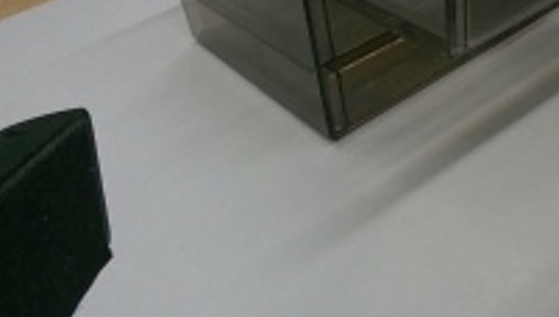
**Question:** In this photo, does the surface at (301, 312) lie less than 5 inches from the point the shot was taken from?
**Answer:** No.

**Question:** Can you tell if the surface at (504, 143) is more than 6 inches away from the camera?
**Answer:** Yes.

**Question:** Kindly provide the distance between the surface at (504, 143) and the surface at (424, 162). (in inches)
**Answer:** 1.4 inches.

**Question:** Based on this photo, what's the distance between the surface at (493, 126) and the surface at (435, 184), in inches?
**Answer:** 1.7 inches.

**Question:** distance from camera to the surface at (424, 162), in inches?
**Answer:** 9.6 inches.

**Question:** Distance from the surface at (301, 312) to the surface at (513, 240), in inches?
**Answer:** 3.1 inches.

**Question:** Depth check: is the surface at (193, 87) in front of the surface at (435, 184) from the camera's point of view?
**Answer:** No.

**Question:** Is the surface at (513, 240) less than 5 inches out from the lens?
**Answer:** No.

